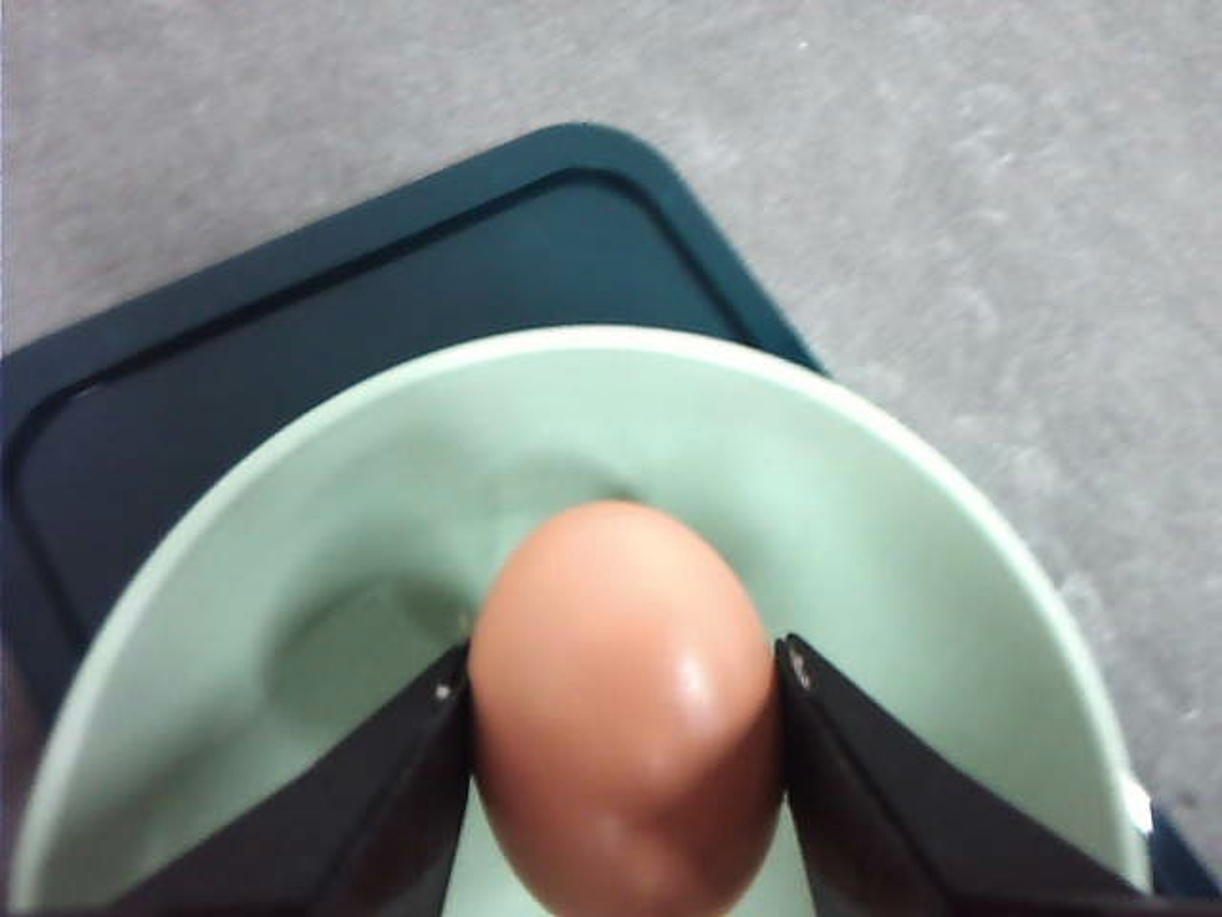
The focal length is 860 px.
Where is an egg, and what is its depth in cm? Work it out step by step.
Location: (625, 705)
Edges: (474, 721), (777, 700)
Apparent size = √((777 - 474)² + (721 - 700)²) = 304 px
Physical size ≈ 3.8 cm
Distance from the camera = focal length · physical size / apparent size = 860 · 3.8 / 304 = 10.8 cm
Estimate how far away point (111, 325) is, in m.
0.178
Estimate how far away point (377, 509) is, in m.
0.137
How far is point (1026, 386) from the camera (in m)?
0.216
